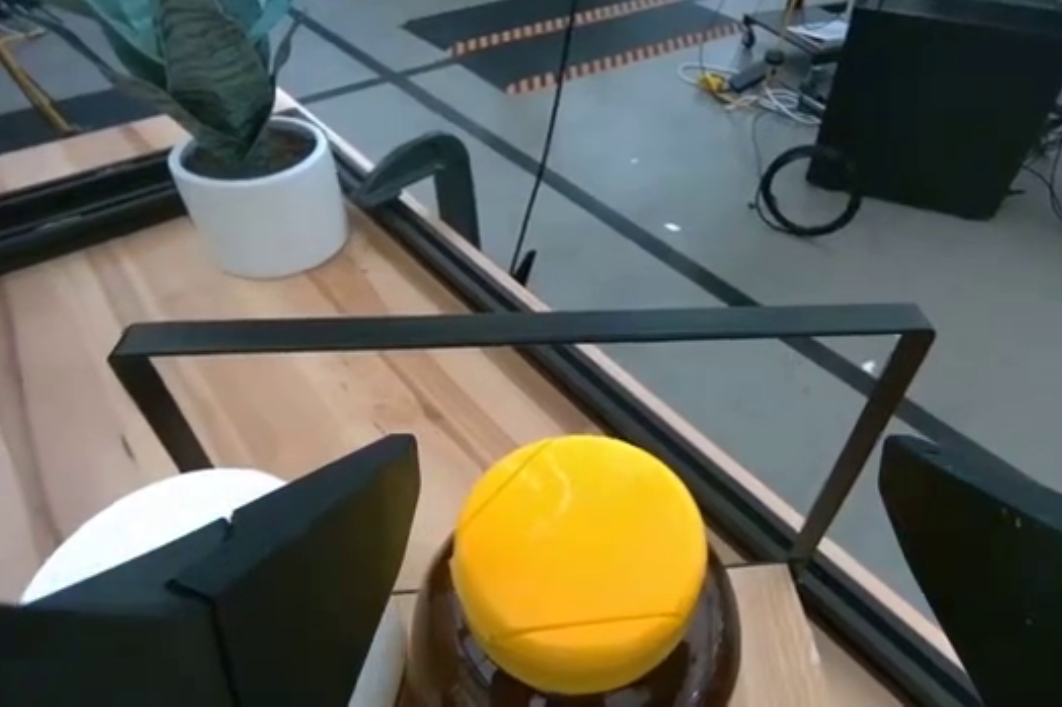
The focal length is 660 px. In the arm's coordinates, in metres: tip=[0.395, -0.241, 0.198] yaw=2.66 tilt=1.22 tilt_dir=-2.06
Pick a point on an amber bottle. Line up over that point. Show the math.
Amber bottle: at (582, 535)
Going straight down, the gripper lands at: (651, 517)
Error right in the image ≈ -0.013 m
Error up in the image ≈ -0.003 m
Image right, in the arm's axes = (cos(yaw), sin(yaw)) = (cos(2.66), sin(2.66)) = (-0.886, 0.463)
Image up, in the arm's axes = (-sin(yaw), cos(yaw)) = (-0.463, -0.886)
Move = error right × image right + error up × image up = -0.013 × (-0.886, 0.463) + (-0.003) × (-0.463, -0.886) = (0.013, -0.003) m
Goal = tip + move = (0.395, -0.241) + (0.013, -0.003) = (0.408, -0.244) m
Length of the move = √(0.013² + (-0.003)²) = 0.013 m
Lined up to begin with (within 0.02 m)? 0.013 < 0.02, so yes
